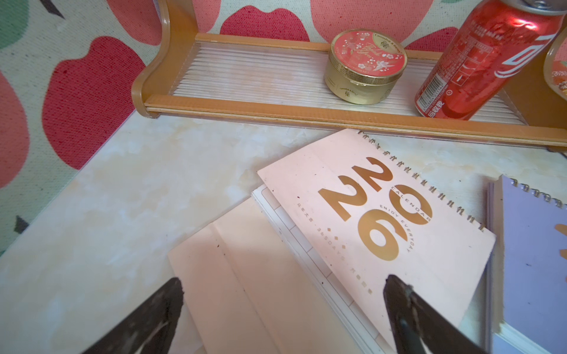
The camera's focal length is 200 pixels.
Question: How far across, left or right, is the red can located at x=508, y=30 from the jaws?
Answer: 0.187 m to the right.

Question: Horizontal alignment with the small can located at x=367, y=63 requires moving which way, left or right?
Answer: Right.

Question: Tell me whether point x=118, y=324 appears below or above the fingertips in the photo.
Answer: Below.

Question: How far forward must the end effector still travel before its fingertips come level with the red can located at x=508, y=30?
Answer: About 0.131 m.

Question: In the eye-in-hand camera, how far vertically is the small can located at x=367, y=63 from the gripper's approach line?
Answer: 0.091 m up.

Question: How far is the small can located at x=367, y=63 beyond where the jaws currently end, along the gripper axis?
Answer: About 0.212 m.

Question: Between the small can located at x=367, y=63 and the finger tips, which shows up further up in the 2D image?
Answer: The small can located at x=367, y=63.

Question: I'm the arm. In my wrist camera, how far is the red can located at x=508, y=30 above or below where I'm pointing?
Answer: 0.112 m up.

